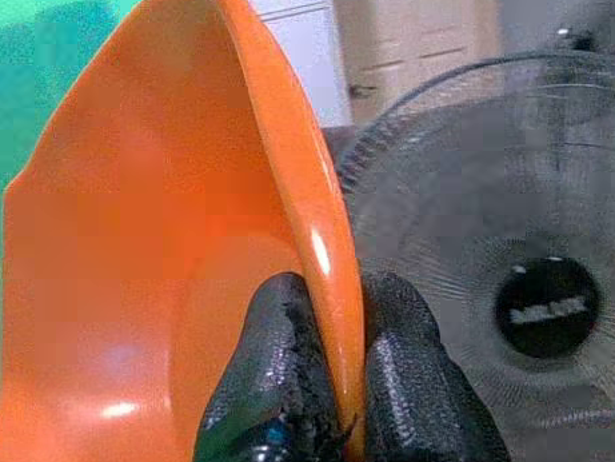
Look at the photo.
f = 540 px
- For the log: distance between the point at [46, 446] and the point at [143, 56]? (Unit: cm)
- 15.8 centimetres
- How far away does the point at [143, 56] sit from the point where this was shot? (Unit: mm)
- 144 millimetres
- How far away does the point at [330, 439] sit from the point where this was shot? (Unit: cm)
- 6.3 centimetres
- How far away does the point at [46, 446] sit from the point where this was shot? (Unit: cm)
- 20.8 centimetres
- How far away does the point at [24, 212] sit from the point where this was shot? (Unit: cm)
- 20.6 centimetres
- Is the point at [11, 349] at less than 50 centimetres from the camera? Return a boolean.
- true
